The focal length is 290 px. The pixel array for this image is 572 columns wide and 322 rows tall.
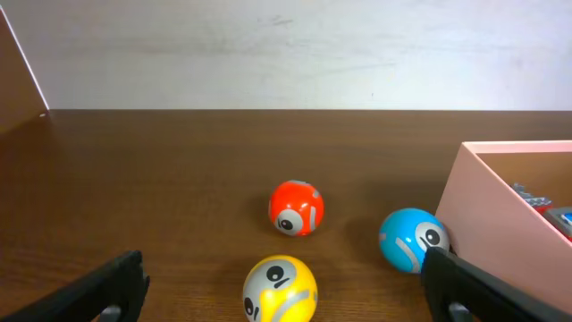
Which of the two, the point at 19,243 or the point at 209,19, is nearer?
the point at 19,243

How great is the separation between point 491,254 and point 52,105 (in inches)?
32.51

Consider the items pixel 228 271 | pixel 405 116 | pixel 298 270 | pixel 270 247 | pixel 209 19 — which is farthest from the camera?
pixel 405 116

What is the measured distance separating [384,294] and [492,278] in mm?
212

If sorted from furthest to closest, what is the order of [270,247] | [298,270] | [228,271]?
[270,247], [228,271], [298,270]

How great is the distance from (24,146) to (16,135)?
6.0cm

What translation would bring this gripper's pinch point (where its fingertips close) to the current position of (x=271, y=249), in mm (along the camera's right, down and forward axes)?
(-16, 58, 209)

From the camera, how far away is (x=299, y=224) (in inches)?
11.42

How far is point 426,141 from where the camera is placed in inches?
19.50

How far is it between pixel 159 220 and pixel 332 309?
221mm

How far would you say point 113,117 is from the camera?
59.6 cm

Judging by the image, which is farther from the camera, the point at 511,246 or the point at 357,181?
the point at 357,181

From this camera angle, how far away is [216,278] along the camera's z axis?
27.5cm

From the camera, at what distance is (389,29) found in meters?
0.53

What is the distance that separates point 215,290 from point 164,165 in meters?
0.24

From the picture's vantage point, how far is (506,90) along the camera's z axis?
1.898ft

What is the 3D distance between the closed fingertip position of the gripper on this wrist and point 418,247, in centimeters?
19.1

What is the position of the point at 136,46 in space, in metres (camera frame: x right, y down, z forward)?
(-0.296, -0.226, 0.564)

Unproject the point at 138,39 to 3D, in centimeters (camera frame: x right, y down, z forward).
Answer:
(-28.8, -23.6, 55.8)

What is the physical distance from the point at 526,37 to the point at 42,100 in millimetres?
981

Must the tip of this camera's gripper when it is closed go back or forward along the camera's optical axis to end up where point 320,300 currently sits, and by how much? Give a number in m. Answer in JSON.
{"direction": "forward", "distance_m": 0.160}

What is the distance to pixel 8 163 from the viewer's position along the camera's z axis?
1.485ft

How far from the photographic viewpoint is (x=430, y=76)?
0.57m

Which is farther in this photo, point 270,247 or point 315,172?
point 315,172

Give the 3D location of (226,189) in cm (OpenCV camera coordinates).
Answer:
(-8.2, 3.7, 39.2)

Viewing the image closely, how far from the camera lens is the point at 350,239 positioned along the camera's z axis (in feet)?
1.03

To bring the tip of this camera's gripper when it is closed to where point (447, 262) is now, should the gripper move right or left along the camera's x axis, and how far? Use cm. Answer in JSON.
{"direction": "right", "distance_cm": 4.7}
